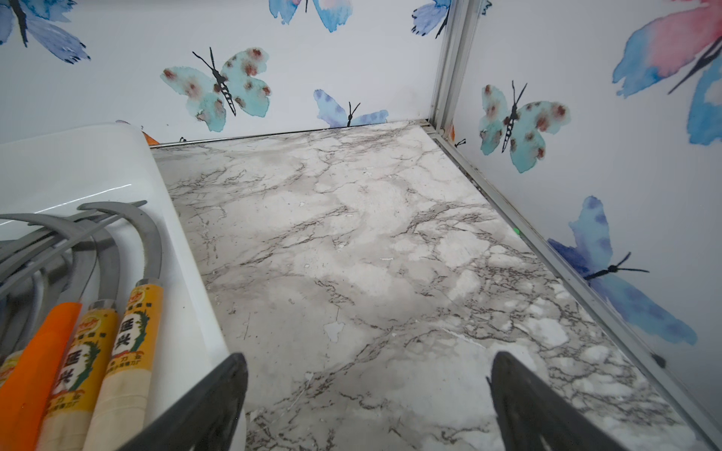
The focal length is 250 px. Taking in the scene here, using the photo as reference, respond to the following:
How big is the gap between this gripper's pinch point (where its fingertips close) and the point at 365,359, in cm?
10.3

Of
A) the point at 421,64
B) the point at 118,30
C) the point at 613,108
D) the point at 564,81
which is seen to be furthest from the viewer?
the point at 421,64

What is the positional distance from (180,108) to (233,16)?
0.489 ft

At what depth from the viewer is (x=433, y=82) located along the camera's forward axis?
45.0 cm

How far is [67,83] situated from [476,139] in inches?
22.85

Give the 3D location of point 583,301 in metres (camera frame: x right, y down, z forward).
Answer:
(0.202, 0.066, 0.231)

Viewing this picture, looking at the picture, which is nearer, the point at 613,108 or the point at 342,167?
the point at 613,108

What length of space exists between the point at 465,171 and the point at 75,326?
1.412ft

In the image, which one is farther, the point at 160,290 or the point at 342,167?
the point at 342,167

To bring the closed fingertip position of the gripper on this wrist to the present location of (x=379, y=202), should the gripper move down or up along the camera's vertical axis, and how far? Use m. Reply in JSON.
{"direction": "up", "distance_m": 0.075}

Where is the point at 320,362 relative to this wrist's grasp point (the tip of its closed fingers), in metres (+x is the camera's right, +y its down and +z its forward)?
(-0.031, 0.045, 0.090)

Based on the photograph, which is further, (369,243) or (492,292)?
(369,243)

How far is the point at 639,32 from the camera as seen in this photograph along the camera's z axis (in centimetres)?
21.3

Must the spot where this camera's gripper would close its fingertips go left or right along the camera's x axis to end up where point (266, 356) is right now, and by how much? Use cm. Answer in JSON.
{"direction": "left", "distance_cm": 7.2}

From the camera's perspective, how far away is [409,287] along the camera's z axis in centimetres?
23.0

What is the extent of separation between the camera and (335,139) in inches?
16.36

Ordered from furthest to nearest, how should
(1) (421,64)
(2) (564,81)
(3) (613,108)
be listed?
(1) (421,64) > (2) (564,81) > (3) (613,108)

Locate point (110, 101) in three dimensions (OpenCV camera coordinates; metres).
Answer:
(-0.357, -0.161, 0.357)

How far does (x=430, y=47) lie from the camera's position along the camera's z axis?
41.5cm

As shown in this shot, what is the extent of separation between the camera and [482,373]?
185mm

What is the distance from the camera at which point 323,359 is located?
18.7cm

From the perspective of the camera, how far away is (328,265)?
24.3 centimetres

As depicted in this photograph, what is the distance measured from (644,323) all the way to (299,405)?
322mm

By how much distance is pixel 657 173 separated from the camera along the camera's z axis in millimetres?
221

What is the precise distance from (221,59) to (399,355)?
42.2 cm

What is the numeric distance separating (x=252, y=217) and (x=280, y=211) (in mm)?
30

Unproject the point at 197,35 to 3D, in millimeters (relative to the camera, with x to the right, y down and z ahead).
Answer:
(-221, -236, 339)
